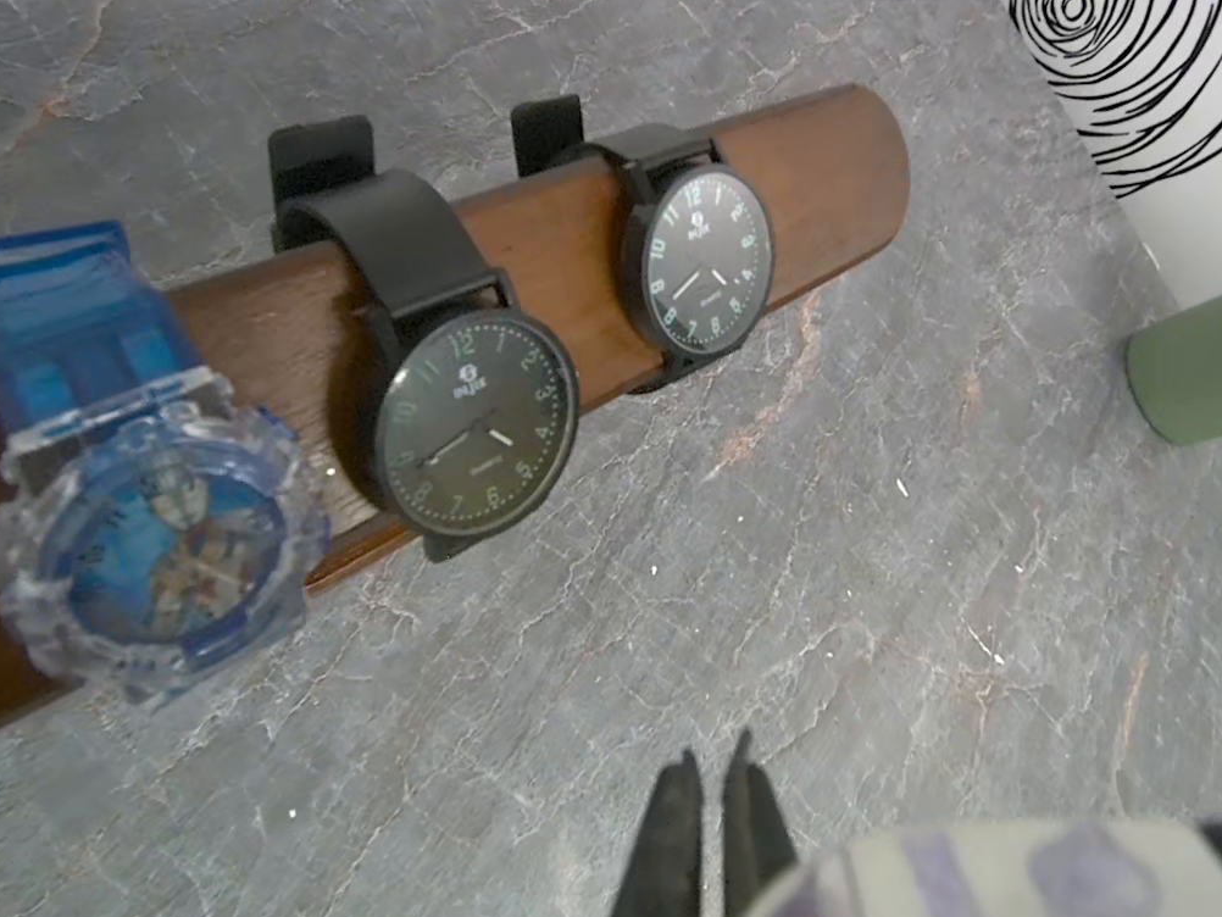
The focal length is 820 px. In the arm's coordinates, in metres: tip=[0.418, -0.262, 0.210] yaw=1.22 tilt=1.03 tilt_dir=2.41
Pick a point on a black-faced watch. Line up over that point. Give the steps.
Black-faced watch: at (476, 393)
Spot straight below the gripper: (709, 800)
Error right in the image ≈ -0.022 m
Error up in the image ≈ 0.058 m
Image right, in the arm's axes = (cos(yaw), sin(yaw)) = (cos(1.22), sin(1.22)) = (0.344, 0.939)
Image up, in the arm's axes = (-sin(yaw), cos(yaw)) = (-0.939, 0.344)
Move = error right × image right + error up × image up = -0.022 × (0.344, 0.939) + 0.058 × (-0.939, 0.344) = (-0.062, -0.001) m
New position = tip + move = (0.418, -0.262) + (-0.062, -0.001) = (0.356, -0.263) m
Distance to move = √((-0.062)² + (-0.001)²) = 0.062 m
Lined up before moving (within 0.02 m)? 0.062 ≥ 0.02, so no
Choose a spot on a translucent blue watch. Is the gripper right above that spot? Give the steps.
Translucent blue watch: at (159, 529)
Spot straight below the gripper: (709, 800)
Error right in the image ≈ -0.062 m
Error up in the image ≈ 0.030 m
Image right, in the arm's axes = (cos(yaw), sin(yaw)) = (cos(1.22), sin(1.22)) = (0.344, 0.939)
Image up, in the arm's axes = (-sin(yaw), cos(yaw)) = (-0.939, 0.344)
Move = error right × image right + error up × image up = -0.062 × (0.344, 0.939) + 0.030 × (-0.939, 0.344) = (-0.049, -0.048) m
New position = tip + move = (0.418, -0.262) + (-0.049, -0.048) = (0.369, -0.310) m
Distance to move = √((-0.049)² + (-0.048)²) = 0.069 m
Lined up (within 0.02 m)? 0.069 ≥ 0.02, so no
